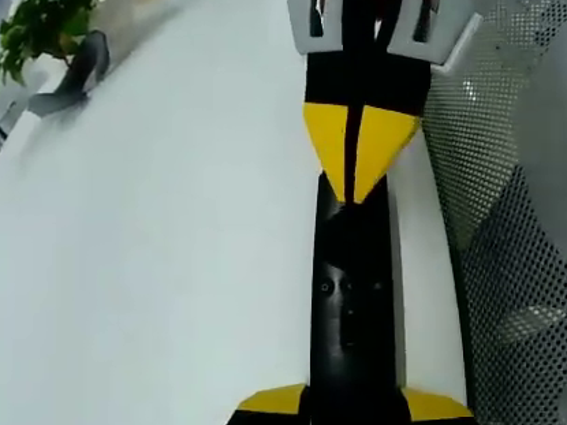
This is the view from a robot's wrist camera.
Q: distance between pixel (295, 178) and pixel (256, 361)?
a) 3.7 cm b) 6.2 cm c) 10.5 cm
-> c
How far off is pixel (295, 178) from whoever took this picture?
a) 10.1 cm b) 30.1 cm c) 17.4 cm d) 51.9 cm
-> c
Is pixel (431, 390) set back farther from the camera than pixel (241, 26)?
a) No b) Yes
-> a
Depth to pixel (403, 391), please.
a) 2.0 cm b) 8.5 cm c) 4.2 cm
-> b
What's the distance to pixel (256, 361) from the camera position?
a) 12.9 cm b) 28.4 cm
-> a
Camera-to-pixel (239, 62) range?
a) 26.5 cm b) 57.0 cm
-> a
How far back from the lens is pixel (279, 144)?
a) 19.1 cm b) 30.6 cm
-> a
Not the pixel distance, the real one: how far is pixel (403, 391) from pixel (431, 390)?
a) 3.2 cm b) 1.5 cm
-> a
